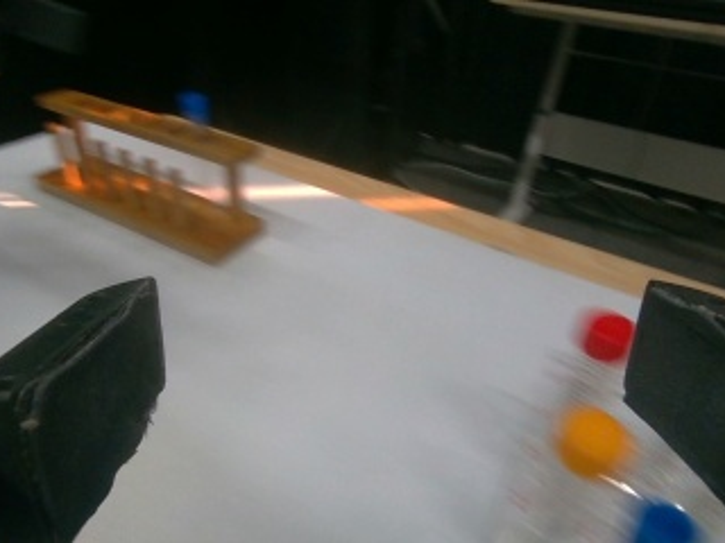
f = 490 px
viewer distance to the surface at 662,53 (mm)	1658
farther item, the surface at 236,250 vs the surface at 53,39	surface at 236,250
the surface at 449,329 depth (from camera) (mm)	370
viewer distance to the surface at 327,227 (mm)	474
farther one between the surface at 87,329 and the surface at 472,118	surface at 472,118
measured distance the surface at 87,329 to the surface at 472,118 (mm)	2316
